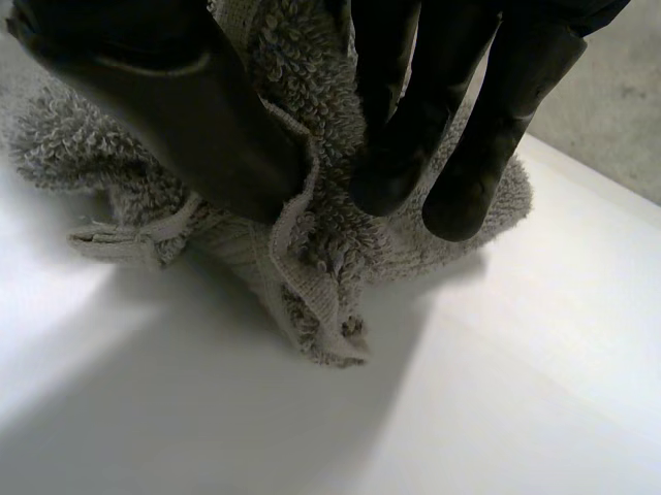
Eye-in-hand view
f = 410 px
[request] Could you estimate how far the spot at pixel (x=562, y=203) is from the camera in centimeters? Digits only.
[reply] 37.3
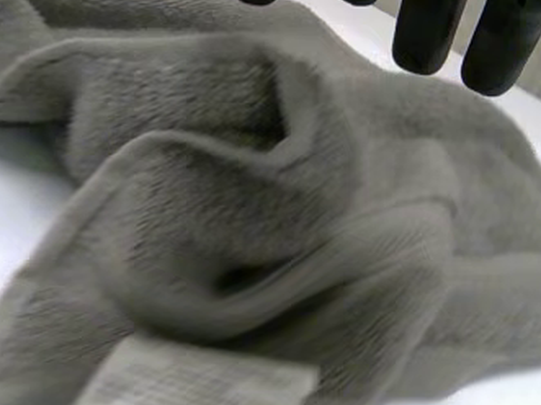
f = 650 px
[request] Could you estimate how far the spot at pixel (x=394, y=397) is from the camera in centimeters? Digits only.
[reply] 22.7
